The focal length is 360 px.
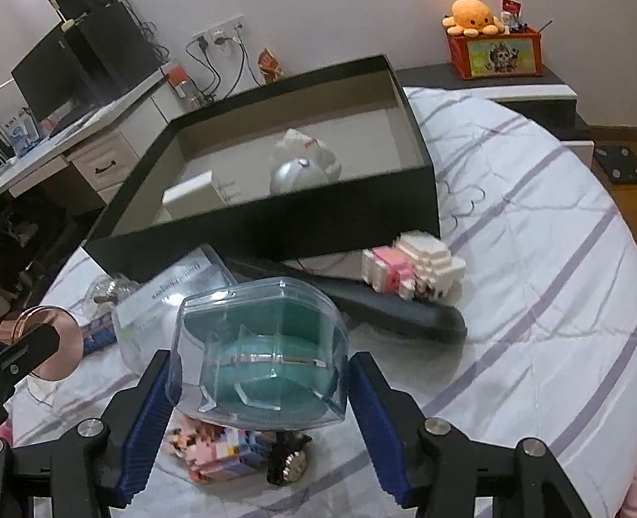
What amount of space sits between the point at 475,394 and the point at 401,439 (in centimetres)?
9.8

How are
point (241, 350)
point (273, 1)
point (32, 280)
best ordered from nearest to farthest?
1. point (241, 350)
2. point (273, 1)
3. point (32, 280)

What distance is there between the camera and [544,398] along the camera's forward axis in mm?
134

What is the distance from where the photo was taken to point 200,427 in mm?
155

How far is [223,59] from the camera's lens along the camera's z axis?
128.4 centimetres

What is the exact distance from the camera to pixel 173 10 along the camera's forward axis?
1113 millimetres

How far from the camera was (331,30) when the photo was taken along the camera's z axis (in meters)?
1.173

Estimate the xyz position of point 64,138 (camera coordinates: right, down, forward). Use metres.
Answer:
(-0.955, -0.486, 1.062)

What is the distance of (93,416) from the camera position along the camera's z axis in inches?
7.67

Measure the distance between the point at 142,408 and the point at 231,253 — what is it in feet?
0.587

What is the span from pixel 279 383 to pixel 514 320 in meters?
0.141

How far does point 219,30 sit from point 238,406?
1.510 m

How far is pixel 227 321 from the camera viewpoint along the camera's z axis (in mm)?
93

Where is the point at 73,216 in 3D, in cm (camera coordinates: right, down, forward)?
(-174.4, -32.4, 211.5)

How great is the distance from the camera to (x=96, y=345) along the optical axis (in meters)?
0.239

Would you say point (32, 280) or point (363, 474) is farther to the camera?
point (32, 280)

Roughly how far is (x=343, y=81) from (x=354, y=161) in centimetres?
12.5

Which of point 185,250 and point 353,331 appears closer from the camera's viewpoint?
point 353,331

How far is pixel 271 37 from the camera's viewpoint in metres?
1.212

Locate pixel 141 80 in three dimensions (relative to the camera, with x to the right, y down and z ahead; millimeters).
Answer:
(-667, -717, 1148)

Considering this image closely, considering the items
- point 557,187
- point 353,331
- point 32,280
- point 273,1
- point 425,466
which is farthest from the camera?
point 32,280

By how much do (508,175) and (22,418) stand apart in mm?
452

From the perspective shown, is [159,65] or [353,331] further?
[159,65]
